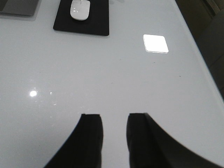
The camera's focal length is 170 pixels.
what is distance of the white mouse at [79, 9] to the camera
Roughly is fine.
Answer: 54 centimetres
what is distance of pixel [184, 33] to the camera
Roughly is fine.
Answer: 59 centimetres
what is distance of pixel [101, 125] to the camera
Roughly is fine.
Answer: 11 centimetres
